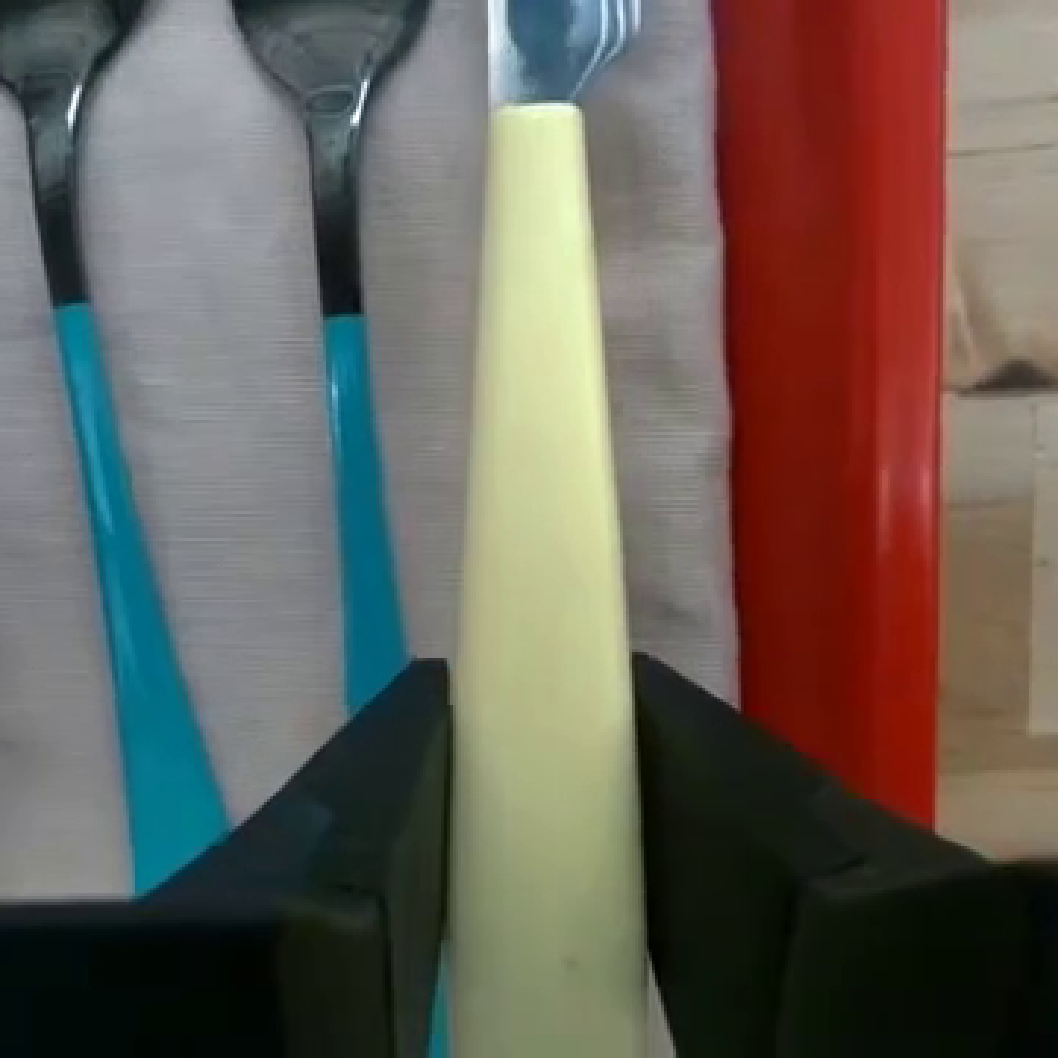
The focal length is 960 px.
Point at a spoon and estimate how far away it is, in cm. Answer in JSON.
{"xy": [330, 45], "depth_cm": 11.7}
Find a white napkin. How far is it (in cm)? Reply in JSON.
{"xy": [198, 216], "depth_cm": 12.2}
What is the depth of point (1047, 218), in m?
0.118
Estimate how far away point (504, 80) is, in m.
0.110
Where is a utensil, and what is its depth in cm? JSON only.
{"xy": [545, 783], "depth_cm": 8.5}
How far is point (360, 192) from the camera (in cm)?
12.0
